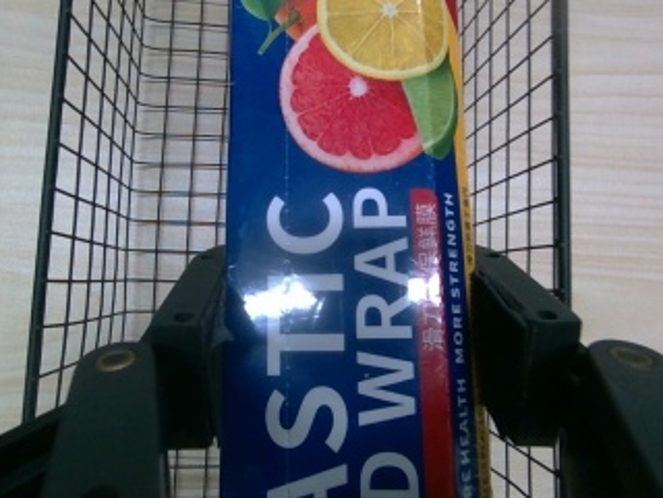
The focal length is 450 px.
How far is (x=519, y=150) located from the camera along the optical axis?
0.222 m

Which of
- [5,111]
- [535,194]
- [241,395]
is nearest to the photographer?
[241,395]

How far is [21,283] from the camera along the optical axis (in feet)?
0.607

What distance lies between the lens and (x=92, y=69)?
19.3 cm

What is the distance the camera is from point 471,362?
82 mm

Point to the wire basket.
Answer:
(121, 177)

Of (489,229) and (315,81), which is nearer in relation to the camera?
(315,81)

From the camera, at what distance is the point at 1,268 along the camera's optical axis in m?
0.184

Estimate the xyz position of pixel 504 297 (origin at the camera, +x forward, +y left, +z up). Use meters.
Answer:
(0.080, -0.030, -0.008)

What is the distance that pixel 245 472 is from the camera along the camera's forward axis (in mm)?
74

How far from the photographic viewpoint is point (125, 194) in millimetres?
192

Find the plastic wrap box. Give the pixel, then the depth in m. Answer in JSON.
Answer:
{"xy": [344, 250], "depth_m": 0.082}

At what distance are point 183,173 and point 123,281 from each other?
5.3 centimetres

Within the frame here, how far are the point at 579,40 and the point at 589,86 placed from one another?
0.024 meters

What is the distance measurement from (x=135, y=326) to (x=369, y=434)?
0.477 ft

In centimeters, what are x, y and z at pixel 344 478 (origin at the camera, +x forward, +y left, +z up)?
(7.4, -0.2, -3.8)

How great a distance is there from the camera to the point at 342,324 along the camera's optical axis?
0.080m

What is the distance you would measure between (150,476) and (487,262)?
7.2 centimetres

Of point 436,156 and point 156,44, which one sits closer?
point 436,156
